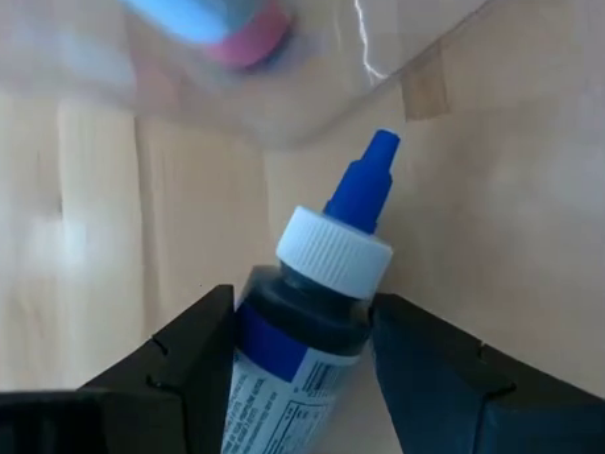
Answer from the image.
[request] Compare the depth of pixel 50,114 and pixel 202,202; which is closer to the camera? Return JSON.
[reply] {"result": "pixel 202,202"}
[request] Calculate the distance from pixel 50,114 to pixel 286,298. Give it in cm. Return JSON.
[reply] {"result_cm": 14.3}
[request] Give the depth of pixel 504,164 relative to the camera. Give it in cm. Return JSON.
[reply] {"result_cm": 12.1}
